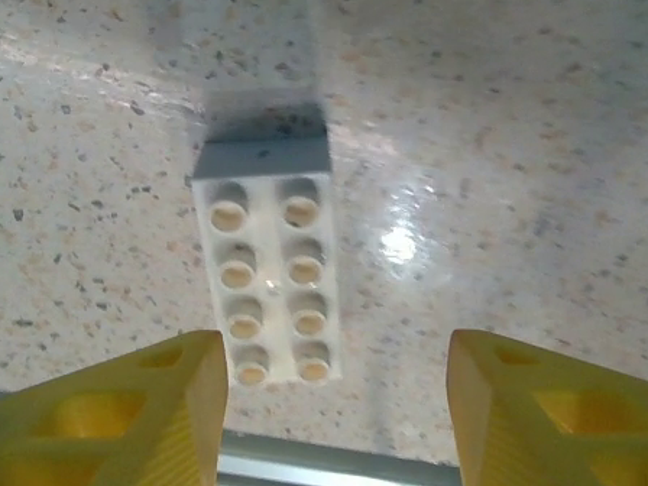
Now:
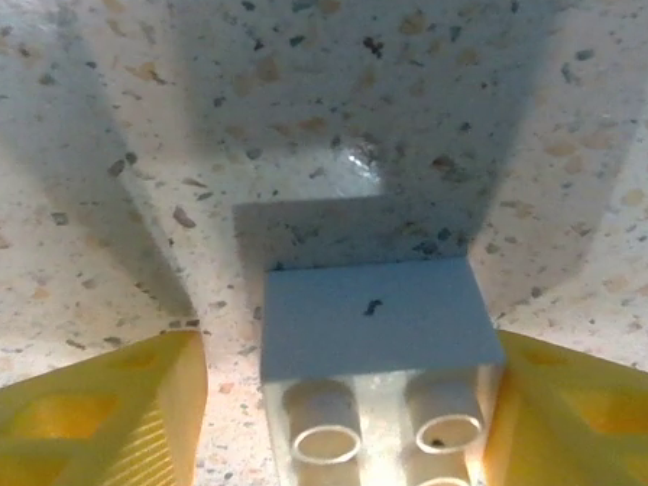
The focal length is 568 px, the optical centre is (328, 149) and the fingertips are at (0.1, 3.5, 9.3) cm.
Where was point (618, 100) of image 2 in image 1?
[375, 24]
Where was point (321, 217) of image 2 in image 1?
[218, 106]
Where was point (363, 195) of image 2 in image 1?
[240, 89]
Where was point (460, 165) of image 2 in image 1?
[294, 68]
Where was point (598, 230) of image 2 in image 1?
[391, 115]
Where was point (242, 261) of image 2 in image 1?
[174, 139]
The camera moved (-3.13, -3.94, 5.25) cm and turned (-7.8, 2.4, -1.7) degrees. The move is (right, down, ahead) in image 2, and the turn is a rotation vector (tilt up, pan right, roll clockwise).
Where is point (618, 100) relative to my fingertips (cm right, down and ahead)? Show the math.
Same point in image 1: (375, 24)
Lens distortion: small
With the camera's turn undone = (375, 24) rotated by (7.8, -2.4, 1.7) degrees = (357, -58)
Shift in x = 357 − 618 = -261 px
Pixels from centre = 357 − 328 = 29 px
Depth = (focal length × move right − pixels from centre × move ahead) / shift = (568 × (-3.13) − 29 × 5.25) / (-261) = (-1777.84 − 152.25) / (-261) = -1930.09 / (-261) = 7.4 cm
Right of the camera = (x − centre x) × depth / focal length = (618 − 328) × 7.4 / 568 = 3.8 cm
Down from the camera = (y − centre y) × depth / focal length = (100 − 149) × 7.4 / 568 = -0.6 cm
Offset = (right, down, depth) − fingertips = (3.8, -0.6, 7.4) − (0.1, 3.5, 9.3) = (3.7, -4.1, -1.9) cm
Between the fingers? no
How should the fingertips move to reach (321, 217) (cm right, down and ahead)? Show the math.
Same point in image 1: (218, 106)
Lens distortion: small
With the camera's turn undone = (218, 106) rotated by (7.8, -2.4, 1.7) degrees = (193, 22)
Shift in y = 22 − 217 = -195 px
Pixels from centre = 22 − 149 = -127 px
Depth = (focal length × move down − pixels from centre × move ahead) / shift = (568 × (-3.94) − (-127) × 5.25) / (-195) = (-2237.92 − (-666.75)) / (-195) = -1571.17 / (-195) = 8.1 cm
Right of the camera = (x − centre x) × depth / focal length = (321 − 328) × 8.1 / 568 = -0.1 cm
Down from the camera = (y − centre y) × depth / focal length = (217 − 149) × 8.1 / 568 = 1.0 cm
Offset = (right, down, depth) − fingertips = (-0.1, 1.0, 8.1) − (0.1, 3.5, 9.3) = (-0.2, -2.5, -1.2) cm
Between the fingers? no
